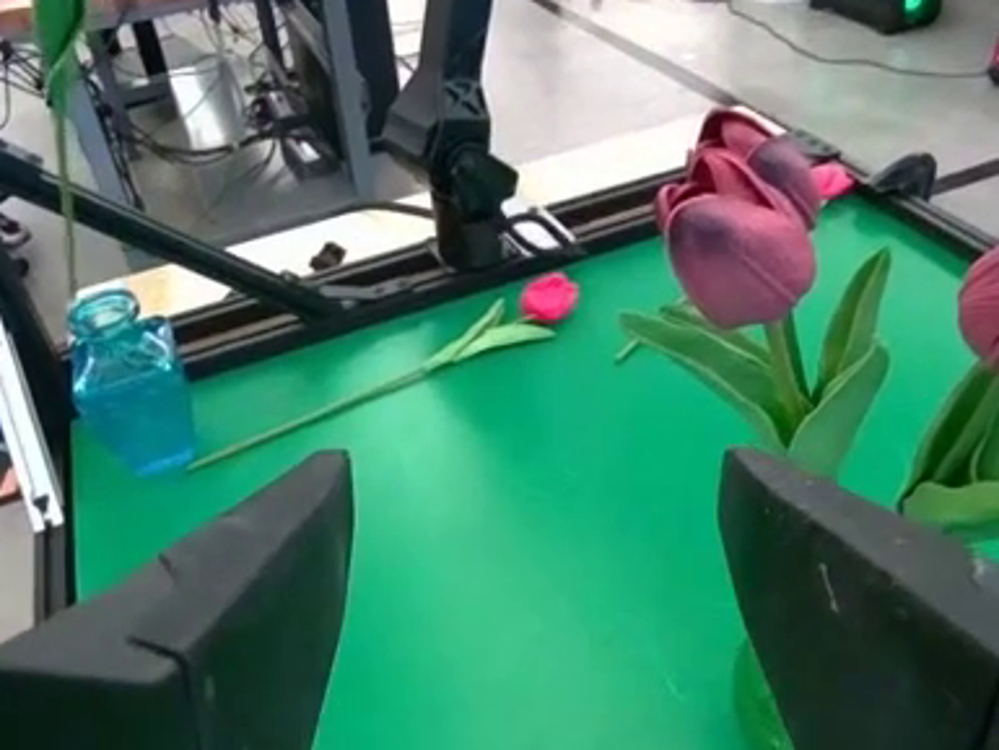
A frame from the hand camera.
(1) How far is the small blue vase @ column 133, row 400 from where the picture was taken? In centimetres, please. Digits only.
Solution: 56.2
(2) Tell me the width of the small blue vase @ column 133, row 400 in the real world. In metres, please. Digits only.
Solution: 0.070
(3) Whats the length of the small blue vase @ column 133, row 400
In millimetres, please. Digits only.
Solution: 132
